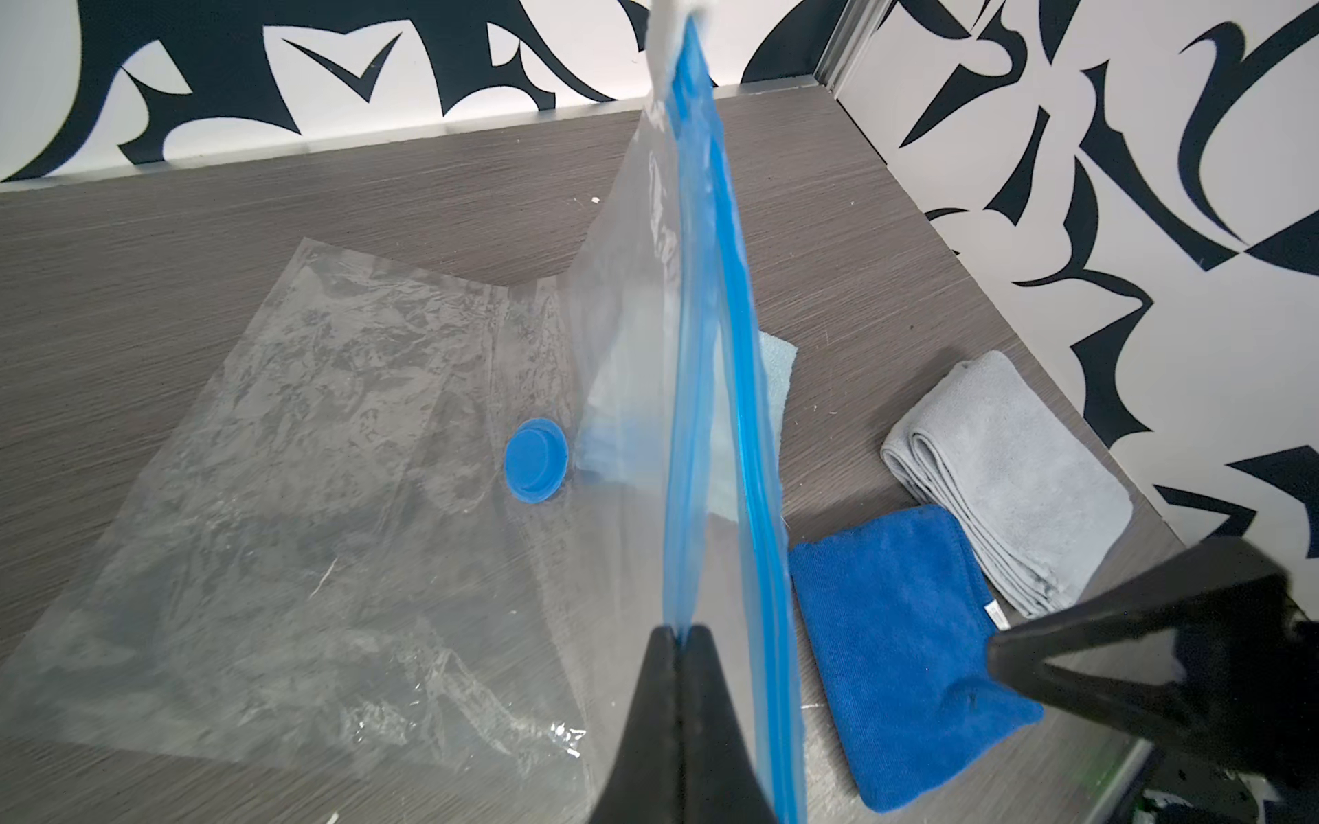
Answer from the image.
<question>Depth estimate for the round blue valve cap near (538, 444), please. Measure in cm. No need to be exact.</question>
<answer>31</answer>
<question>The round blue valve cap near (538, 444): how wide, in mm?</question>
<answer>42</answer>
